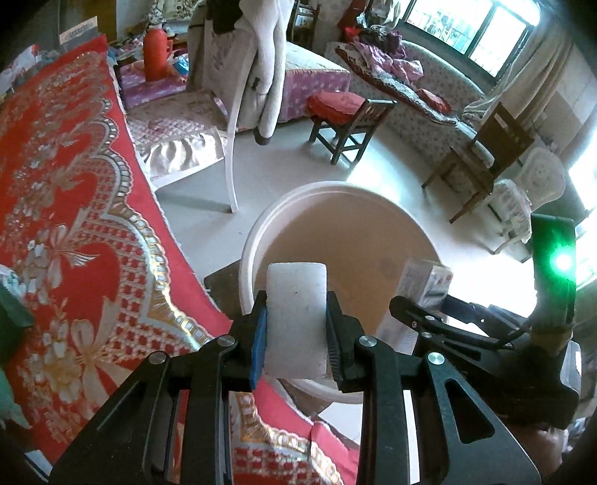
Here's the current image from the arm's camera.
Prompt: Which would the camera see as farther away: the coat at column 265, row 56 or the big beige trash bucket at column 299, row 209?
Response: the coat

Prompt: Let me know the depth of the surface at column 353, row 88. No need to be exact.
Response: approx. 184 centimeters

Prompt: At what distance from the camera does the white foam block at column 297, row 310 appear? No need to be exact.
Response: approx. 10 centimeters

